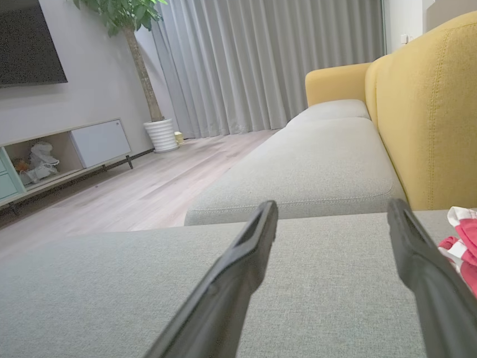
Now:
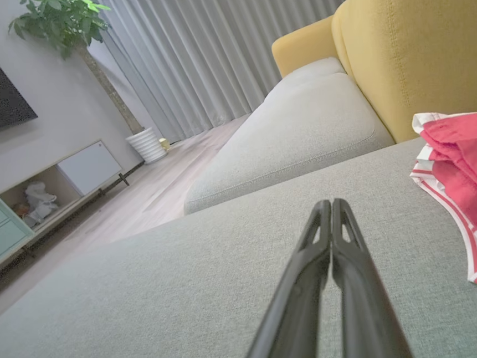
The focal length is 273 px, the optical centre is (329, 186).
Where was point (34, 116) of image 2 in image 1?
[63, 80]
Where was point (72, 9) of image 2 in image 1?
out of view
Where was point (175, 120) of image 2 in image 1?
[196, 118]
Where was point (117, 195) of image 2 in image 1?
[118, 175]
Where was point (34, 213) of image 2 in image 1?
[32, 172]
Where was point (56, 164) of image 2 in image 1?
[69, 131]
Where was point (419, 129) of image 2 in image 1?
[454, 222]
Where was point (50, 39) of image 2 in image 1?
[103, 15]
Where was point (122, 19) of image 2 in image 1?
[174, 15]
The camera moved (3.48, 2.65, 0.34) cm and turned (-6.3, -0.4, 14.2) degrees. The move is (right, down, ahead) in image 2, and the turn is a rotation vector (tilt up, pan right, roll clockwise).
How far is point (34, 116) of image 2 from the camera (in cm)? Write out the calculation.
Same point in image 1: (63, 80)
Lens distortion: too large to triangulate
Depth by eye ≈ 222.2 cm
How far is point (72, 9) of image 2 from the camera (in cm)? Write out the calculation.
Same point in image 1: out of view, so can't triangulate
Depth by eye ≈ 250.8 cm
